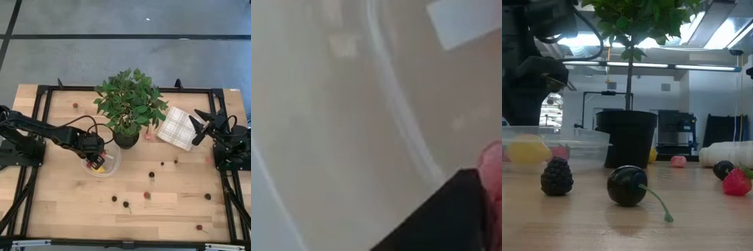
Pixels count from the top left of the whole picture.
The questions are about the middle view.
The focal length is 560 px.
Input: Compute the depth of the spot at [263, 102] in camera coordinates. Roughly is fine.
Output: 0.15 metres
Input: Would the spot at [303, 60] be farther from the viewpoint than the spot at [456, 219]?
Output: yes
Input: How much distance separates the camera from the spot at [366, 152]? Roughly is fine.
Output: 0.15 metres
